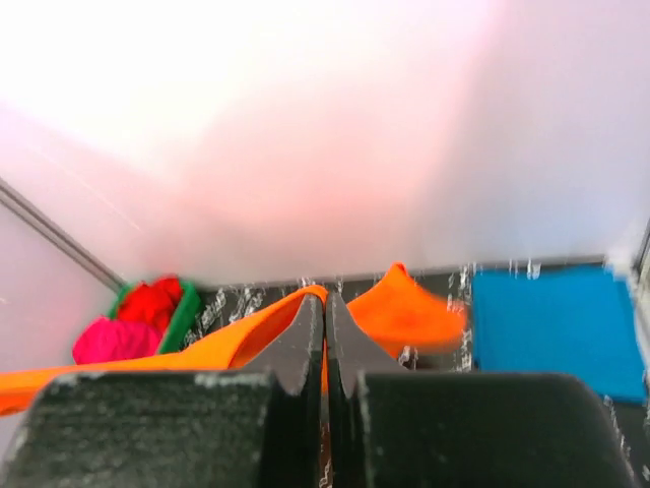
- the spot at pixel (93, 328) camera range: 95.2 centimeters.
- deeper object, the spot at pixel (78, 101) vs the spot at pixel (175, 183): The spot at pixel (175, 183).
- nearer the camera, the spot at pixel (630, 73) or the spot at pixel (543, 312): The spot at pixel (630, 73).
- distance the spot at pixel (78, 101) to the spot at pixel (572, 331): 87.2 centimeters.
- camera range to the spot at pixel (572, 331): 62.7 centimeters.
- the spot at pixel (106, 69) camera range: 58.0 centimeters.
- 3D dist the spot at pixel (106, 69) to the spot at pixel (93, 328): 63.6 centimeters.
